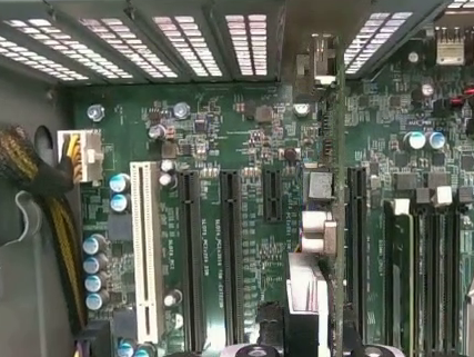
Which object lies further away from the lens, the gpu at pixel (311, 309) or the green motherboard at pixel (248, 143)?
green motherboard
Which is more close to camera, pixel (312, 137) or pixel (300, 310)?
pixel (300, 310)
If you stretched a string from the gpu at pixel (311, 309) straight to the green motherboard at pixel (248, 143), how long would it be in centimeters? Leave out the unit.
11.4
